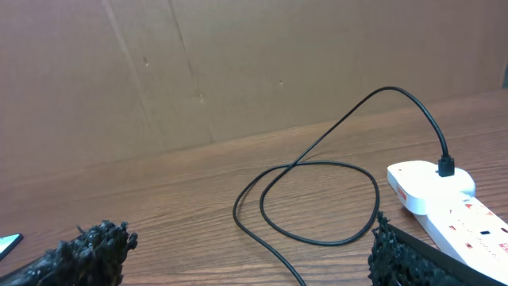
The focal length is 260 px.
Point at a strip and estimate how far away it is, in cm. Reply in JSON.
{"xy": [444, 198], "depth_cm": 27.1}
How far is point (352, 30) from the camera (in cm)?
53.3
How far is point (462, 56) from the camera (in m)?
0.541
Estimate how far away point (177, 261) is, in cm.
33.7
